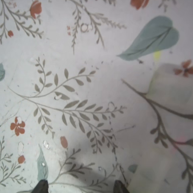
Laterally, the translucent pen cap seen at (187, 88) lies away from the gripper tips by sixty-three millimetres to the right.
In the gripper's forward direction, the gap from the tips to the translucent pen cap seen at (187, 88) measures thirteen millimetres.
